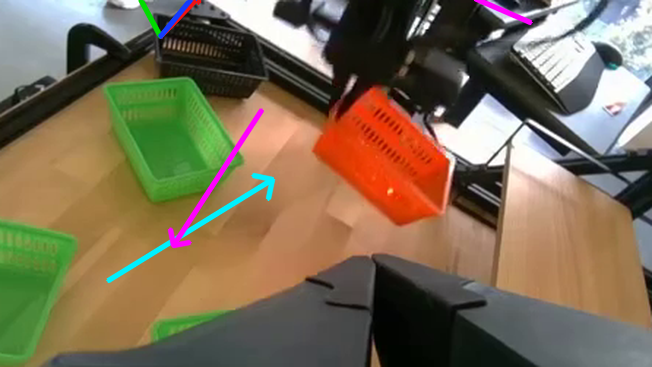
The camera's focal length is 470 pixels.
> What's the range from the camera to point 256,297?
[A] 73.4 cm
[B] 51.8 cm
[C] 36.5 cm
B
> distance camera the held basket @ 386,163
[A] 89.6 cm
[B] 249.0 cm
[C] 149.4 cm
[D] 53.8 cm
D
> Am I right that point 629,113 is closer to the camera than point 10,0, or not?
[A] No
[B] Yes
B
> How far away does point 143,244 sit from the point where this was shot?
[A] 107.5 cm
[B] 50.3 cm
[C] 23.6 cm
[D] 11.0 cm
B
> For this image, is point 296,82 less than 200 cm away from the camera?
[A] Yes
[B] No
A
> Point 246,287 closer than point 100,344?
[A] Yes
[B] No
B
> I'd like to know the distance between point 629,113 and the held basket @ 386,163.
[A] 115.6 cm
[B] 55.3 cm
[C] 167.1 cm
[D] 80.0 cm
D
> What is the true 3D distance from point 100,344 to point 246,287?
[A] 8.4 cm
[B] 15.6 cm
B
